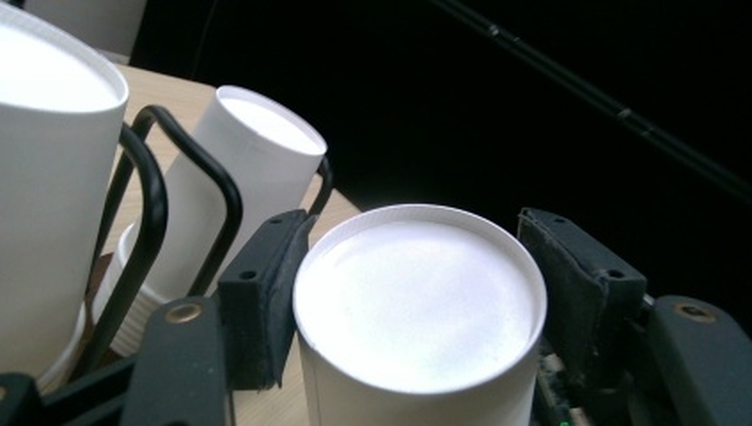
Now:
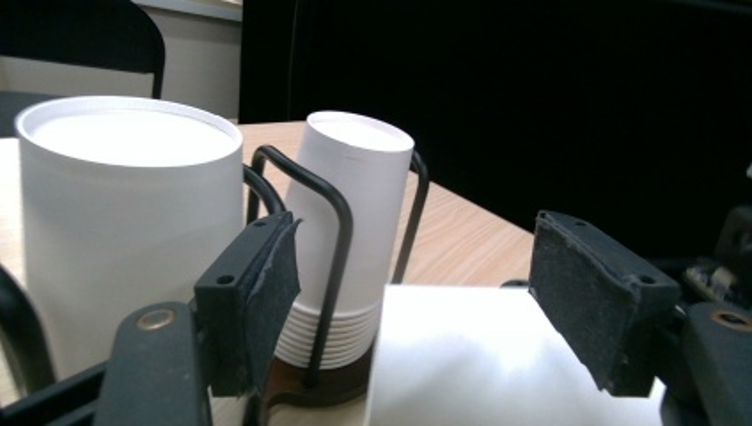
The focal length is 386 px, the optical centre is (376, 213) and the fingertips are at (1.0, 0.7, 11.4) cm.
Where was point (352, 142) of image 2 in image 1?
[261, 132]
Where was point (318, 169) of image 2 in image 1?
[215, 150]
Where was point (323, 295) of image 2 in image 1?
[192, 282]
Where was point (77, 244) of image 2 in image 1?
out of view
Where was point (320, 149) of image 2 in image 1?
[223, 130]
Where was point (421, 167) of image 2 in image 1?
[327, 174]
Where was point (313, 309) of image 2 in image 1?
[161, 296]
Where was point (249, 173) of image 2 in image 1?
[128, 134]
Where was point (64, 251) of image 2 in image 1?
out of view
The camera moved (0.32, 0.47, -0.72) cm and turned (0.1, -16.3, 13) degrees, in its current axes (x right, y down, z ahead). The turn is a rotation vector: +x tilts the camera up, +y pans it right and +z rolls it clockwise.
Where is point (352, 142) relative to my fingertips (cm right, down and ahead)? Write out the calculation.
Same point in image 1: (261, 132)
Lens distortion: small
With the camera's turn undone = (261, 132) rotated by (-0.1, 16.3, -13) degrees = (359, 151)
Shift in y = 151 - 142 = 9 px, too small to triangulate
Depth: about 17.1 cm
Right of the camera = (x - centre x) * depth / focal length = (352 - 376) * 17.1 / 386 = -1.1 cm
Down from the camera = (y - centre y) * depth / focal length = (142 - 213) * 17.1 / 386 = -3.1 cm
From the fingertips = (right, down, depth) - fingertips = (-1.1, -3.1, 17.1) - (1.0, 0.7, 11.4) = (-2.1, -3.8, 5.7) cm
Between the fingers? no
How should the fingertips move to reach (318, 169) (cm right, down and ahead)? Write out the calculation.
Same point in image 1: (215, 150)
Lens distortion: small, but the parallax is too slight for a reliable depth
Depth: about 17.6 cm
Right of the camera = (x - centre x) * depth / focal length = (318 - 376) * 17.6 / 386 = -2.6 cm
Down from the camera = (y - centre y) * depth / focal length = (169 - 213) * 17.6 / 386 = -2.0 cm
From the fingertips = (right, down, depth) - fingertips = (-2.6, -2.0, 17.6) - (1.0, 0.7, 11.4) = (-3.6, -2.7, 6.2) cm
Between the fingers? no
